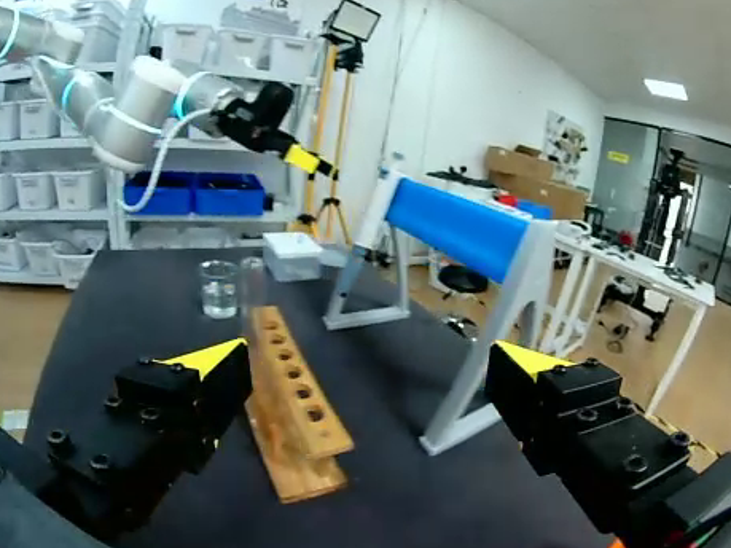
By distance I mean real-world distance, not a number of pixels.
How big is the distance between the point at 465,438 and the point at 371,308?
1.109 feet

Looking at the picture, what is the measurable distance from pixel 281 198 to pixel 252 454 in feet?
7.481

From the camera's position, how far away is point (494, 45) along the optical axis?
2.769 meters

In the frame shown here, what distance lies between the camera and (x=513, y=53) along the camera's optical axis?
292.4 centimetres

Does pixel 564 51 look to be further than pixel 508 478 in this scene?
Yes

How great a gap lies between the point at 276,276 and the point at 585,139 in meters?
5.472

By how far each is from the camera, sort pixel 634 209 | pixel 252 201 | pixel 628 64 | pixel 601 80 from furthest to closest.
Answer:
pixel 634 209
pixel 601 80
pixel 628 64
pixel 252 201

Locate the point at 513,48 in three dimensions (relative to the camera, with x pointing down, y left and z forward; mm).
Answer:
(-2491, -1698, 2898)

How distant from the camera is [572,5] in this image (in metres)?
1.778

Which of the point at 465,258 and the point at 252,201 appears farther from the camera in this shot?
the point at 252,201

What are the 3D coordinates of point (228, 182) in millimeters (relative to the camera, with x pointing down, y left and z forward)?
(-597, 932, 2081)

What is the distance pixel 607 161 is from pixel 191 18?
6.170 metres

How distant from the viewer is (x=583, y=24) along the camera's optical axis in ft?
6.683

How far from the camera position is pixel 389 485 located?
0.303 m

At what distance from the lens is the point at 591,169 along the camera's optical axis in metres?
4.579

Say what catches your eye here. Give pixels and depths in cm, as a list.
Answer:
- rack (293, 399): 30.0 cm

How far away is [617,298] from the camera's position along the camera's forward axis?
2503 mm

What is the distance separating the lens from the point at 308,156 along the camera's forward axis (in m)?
0.417
